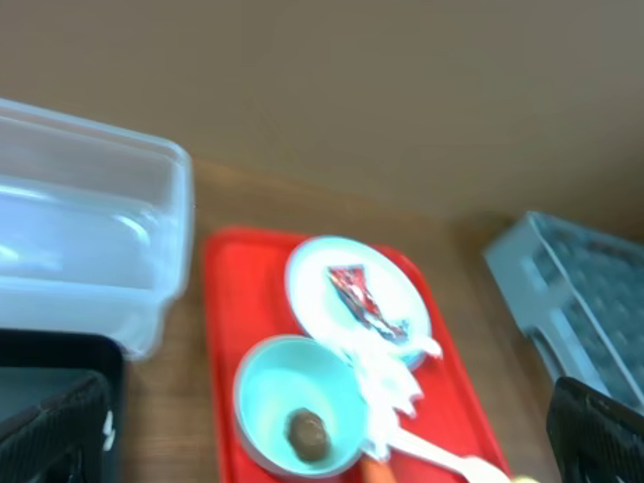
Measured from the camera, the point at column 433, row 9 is 50 centimeters away.
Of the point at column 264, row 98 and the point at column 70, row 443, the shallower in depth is the point at column 70, row 443.
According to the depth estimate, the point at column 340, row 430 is 40 centimeters from the camera.
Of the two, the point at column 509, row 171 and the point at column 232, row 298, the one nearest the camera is the point at column 232, row 298.
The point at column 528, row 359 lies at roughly 62 centimeters from the camera.
